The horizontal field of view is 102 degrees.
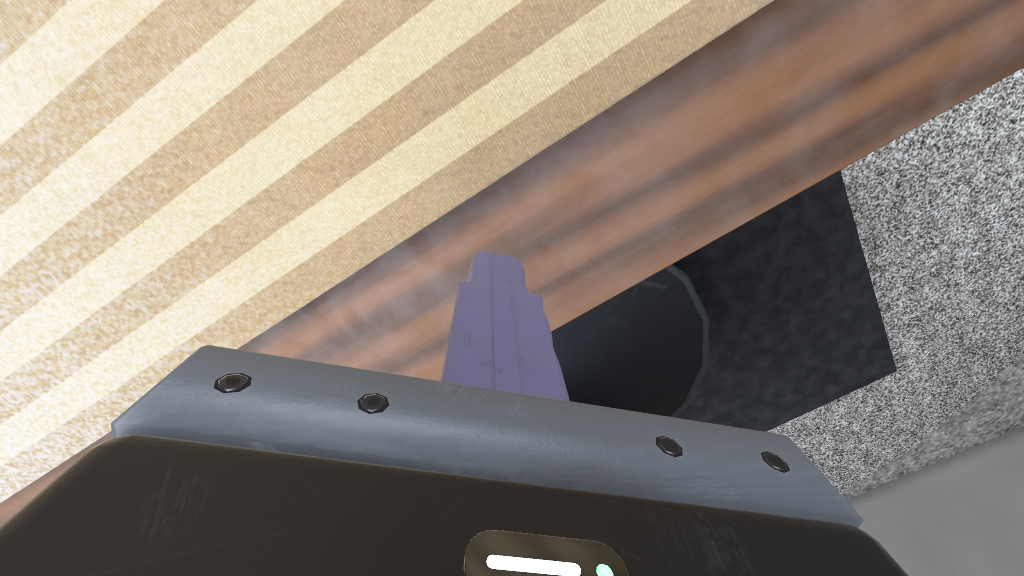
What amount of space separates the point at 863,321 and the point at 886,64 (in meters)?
1.222

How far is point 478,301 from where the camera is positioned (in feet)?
0.433

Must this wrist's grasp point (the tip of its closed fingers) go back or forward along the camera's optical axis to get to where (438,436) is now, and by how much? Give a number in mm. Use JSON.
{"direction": "back", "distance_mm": 123}

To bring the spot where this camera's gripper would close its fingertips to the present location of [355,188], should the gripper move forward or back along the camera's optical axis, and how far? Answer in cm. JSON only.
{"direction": "forward", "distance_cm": 10.8}

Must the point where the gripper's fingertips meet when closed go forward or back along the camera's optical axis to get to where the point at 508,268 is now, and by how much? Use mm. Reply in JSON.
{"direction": "back", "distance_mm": 20}

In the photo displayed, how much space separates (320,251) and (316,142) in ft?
0.254

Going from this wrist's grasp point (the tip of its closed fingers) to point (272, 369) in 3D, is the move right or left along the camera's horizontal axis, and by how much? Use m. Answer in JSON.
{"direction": "left", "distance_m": 0.030}

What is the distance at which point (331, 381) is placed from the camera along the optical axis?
0.224 ft

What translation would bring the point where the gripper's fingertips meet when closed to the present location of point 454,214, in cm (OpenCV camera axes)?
(-3.5, -5.2, 13.1)

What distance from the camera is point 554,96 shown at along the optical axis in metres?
0.276

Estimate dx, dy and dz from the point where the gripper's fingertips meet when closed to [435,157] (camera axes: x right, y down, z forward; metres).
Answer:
(-0.044, -0.086, 0.103)

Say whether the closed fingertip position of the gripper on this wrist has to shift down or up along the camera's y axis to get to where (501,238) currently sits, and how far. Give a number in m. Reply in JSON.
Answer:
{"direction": "up", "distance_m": 0.034}

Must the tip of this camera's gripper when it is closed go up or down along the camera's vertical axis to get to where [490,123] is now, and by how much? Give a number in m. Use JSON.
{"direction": "up", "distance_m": 0.106}

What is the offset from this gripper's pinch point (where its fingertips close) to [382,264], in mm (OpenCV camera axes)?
(-94, -14, 144)

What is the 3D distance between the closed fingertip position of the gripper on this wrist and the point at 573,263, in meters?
0.163

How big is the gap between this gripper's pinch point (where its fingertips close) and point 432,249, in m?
0.153

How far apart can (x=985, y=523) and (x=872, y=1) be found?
1832 millimetres

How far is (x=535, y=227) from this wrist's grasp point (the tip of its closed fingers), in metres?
0.147

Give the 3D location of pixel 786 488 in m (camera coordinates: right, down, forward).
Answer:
(0.046, 0.033, 0.070)

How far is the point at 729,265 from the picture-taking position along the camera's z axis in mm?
1122
